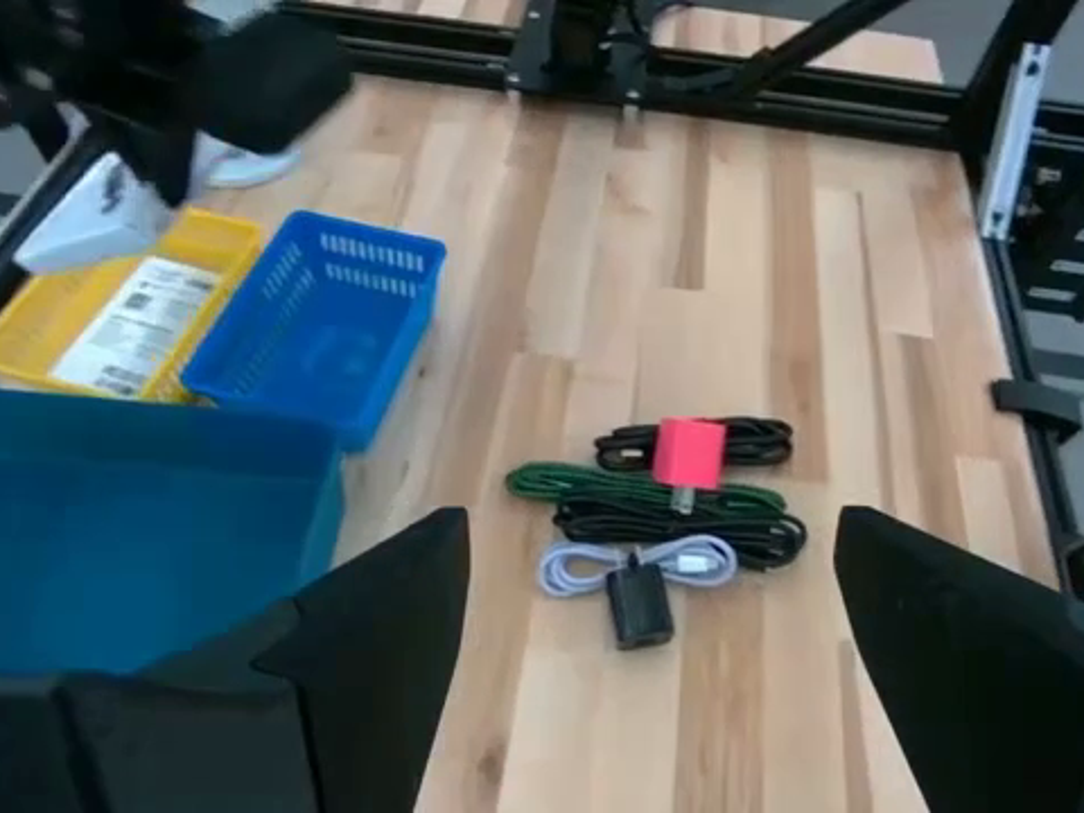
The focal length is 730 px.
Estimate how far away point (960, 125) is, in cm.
66.3
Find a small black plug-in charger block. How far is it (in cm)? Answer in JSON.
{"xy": [637, 590], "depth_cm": 39.8}
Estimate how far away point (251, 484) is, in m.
0.446
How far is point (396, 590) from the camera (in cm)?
7.7
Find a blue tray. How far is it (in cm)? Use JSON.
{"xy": [95, 522], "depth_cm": 42.7}
